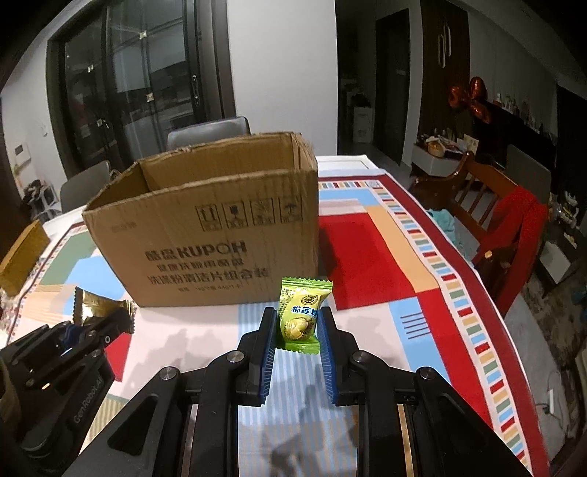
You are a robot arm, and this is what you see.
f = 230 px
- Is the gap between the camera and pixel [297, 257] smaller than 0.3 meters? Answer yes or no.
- yes
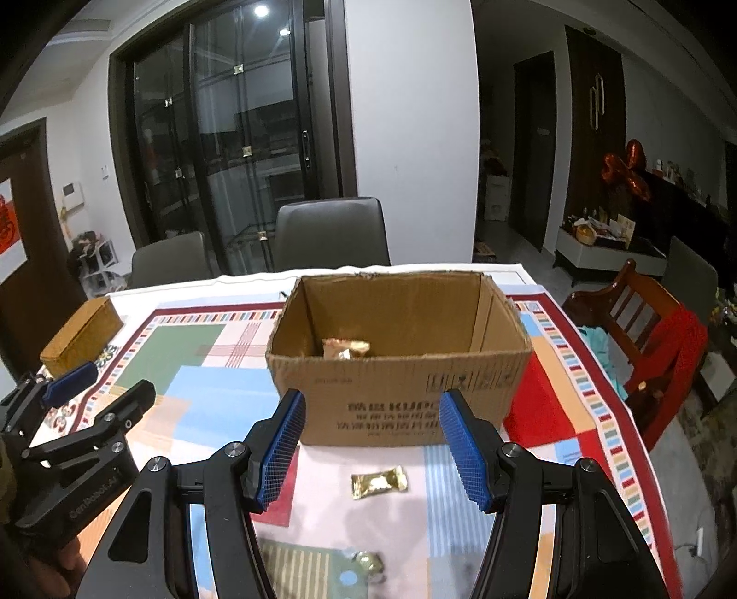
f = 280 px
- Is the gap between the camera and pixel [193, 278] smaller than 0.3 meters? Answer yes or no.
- no
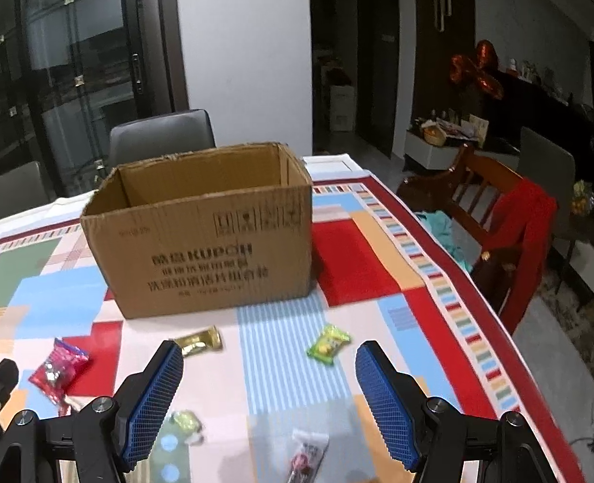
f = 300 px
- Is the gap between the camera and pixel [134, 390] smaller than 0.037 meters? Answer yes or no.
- no
